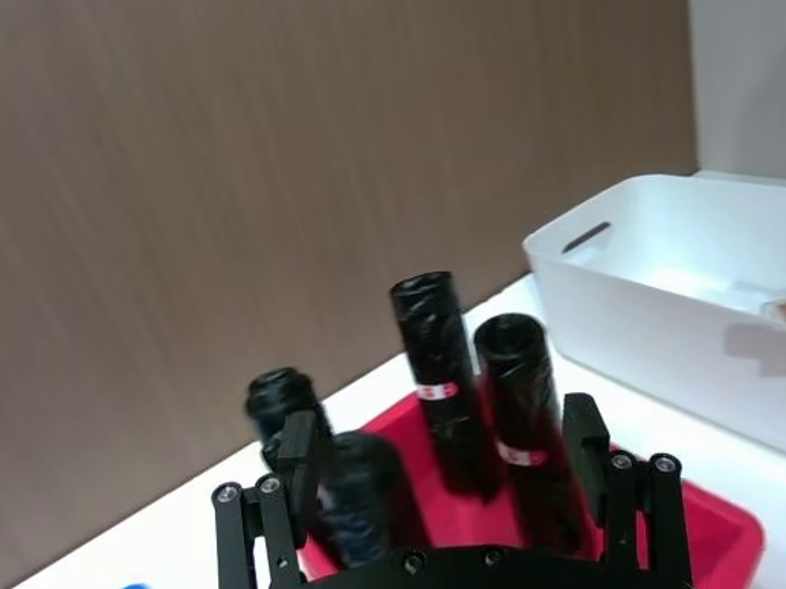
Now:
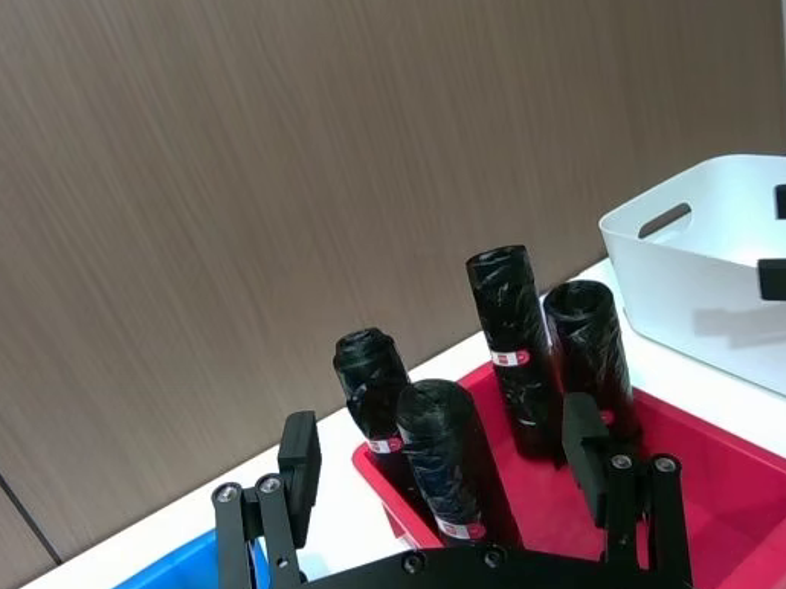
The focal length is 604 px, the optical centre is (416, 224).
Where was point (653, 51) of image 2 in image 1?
[575, 68]
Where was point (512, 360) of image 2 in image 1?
[438, 393]
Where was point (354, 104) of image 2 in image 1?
[269, 116]
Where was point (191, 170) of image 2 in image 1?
[82, 187]
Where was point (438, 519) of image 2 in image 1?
hidden
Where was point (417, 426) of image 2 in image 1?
[340, 489]
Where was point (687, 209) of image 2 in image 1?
[607, 226]
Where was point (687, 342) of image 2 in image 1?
[611, 364]
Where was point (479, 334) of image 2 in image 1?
[402, 357]
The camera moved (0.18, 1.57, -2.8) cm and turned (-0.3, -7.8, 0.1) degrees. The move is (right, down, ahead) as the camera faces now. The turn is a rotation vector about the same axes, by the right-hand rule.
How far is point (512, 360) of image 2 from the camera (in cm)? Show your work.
Same point in image 1: (438, 393)
Lens distortion: small
Without the rotation = (438, 393) rotated by (0.3, 7.8, -0.1) degrees = (521, 392)
Disparity in y = 392 - 360 = 32 px
Pixels from centre = 392 - 224 = 168 px
Depth = (focal length * move down - pixels from centre * move ahead) / disparity = (604 * 1.57 - 168 * (-2.8)) / 32 = (948.28 - (-470.4)) / 32 = 1418.68 / 32 = 44.3 cm
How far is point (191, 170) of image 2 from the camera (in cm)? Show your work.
Same point in image 1: (82, 187)
Lens distortion: small
Without the rotation = (82, 187) rotated by (0.3, 7.8, -0.1) degrees = (182, 187)
Disparity in y = 187 - 170 = 17 px
Pixels from centre = 187 - 224 = -37 px
Depth = (focal length * move down - pixels from centre * move ahead) / disparity = (604 * 1.57 - (-37) * (-2.8)) / 17 = (948.28 - 103.6) / 17 = 844.68 / 17 = 49.7 cm
